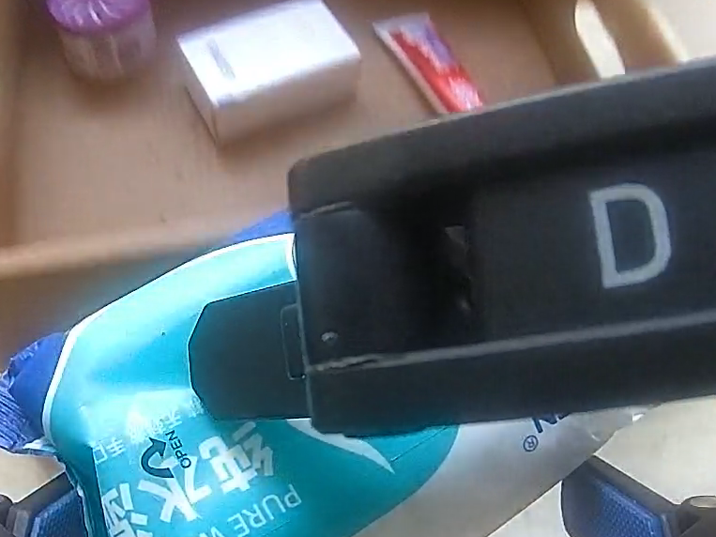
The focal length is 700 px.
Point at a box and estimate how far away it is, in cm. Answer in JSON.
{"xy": [65, 267], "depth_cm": 24.5}
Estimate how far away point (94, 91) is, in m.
0.41
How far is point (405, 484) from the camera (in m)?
0.11
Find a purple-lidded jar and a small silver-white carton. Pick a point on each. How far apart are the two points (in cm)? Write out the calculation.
Purple-lidded jar: at (98, 5), depth ≈ 37.9 cm
Small silver-white carton: at (268, 66), depth ≈ 38.3 cm
Difference in the image plane ≈ 11.5 cm
Depth difference = 38.3 - 37.9 = 0.4 cm
Total distance = sqrt(difference in the image plane^2 + depth difference^2) = sqrt(11.5^2 + 0.4^2) = 11.5 cm
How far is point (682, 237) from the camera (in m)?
0.05
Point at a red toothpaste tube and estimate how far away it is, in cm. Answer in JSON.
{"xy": [428, 55], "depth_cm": 42.5}
